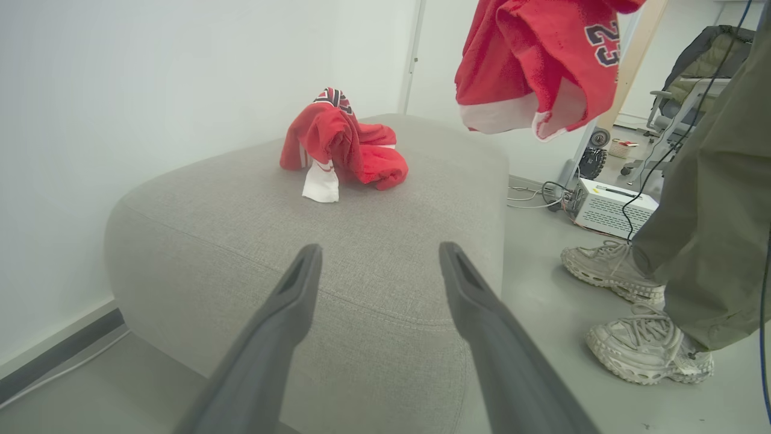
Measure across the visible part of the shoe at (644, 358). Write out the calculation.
Real size ≈ 14.9 cm
Opposite edges: (626, 380), (674, 325)
Size in the image = √((674 − 626)² + (380 − 325)²) = 73 px
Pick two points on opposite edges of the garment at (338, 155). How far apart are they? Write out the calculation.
Real size ≈ 15.3 cm
Opposite edges: (293, 121), (383, 189)
Size in the image = √((383 − 293)² + (189 − 121)²) = 113 px
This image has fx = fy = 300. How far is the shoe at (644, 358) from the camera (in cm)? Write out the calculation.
Distance = focal length × real size / size in the image = 300 × 14.9 / 73 = 61.2 cm
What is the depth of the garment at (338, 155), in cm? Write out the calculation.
Distance = focal length × real size / size in the image = 300 × 15.3 / 113 = 40.6 cm
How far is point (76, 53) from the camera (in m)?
0.401
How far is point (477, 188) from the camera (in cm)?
53.4
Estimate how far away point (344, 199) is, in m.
0.411
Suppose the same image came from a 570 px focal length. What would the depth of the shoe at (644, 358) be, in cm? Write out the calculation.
Distance = focal length × real size / size in the image = 570 × 14.9 / 73 = 116.3 cm
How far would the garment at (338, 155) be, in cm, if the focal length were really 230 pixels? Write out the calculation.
Distance = focal length × real size / size in the image = 230 × 15.3 / 113 = 31.1 cm
